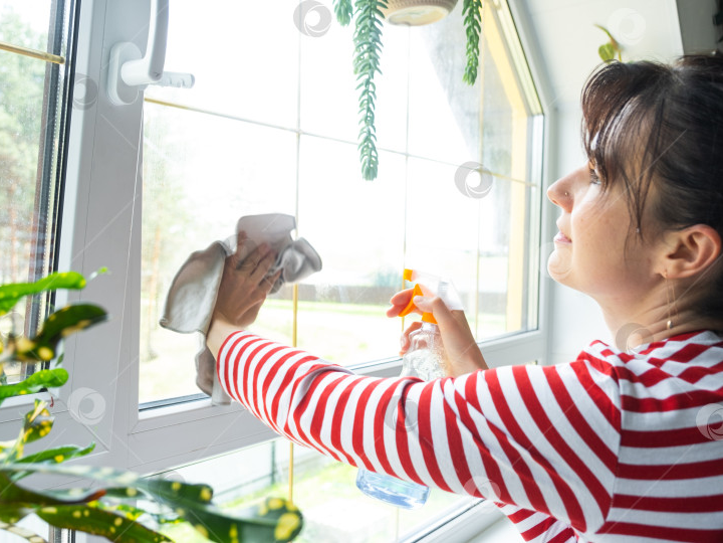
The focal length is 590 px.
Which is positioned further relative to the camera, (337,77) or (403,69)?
(403,69)

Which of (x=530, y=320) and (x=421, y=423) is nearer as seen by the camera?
(x=421, y=423)

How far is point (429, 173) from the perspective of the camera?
46.1 inches

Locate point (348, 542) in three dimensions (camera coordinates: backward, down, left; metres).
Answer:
(-1.07, 0.49, 0.02)

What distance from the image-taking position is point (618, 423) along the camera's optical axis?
0.49 metres

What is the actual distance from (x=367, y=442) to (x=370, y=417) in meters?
0.02

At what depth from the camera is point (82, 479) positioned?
1.96 feet

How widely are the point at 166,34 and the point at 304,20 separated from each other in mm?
327

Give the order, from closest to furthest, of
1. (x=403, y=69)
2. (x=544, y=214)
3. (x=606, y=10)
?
(x=403, y=69), (x=606, y=10), (x=544, y=214)

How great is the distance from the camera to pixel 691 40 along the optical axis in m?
1.43

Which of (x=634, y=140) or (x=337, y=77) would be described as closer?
(x=634, y=140)

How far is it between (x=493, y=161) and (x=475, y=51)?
0.40 meters

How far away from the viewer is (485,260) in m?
1.40

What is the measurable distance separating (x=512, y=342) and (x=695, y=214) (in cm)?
93

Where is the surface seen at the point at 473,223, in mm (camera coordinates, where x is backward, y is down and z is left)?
(-1334, -108, -253)

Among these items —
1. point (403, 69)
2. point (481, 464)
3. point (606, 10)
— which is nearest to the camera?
point (481, 464)

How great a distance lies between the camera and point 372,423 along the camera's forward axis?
549mm

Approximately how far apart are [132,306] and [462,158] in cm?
84

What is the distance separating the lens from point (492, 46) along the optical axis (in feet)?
4.61

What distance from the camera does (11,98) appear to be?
1.84 ft

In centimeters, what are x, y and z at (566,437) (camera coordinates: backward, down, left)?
(-49, 14, -17)

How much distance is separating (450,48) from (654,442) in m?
0.96

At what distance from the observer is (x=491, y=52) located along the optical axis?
4.60ft
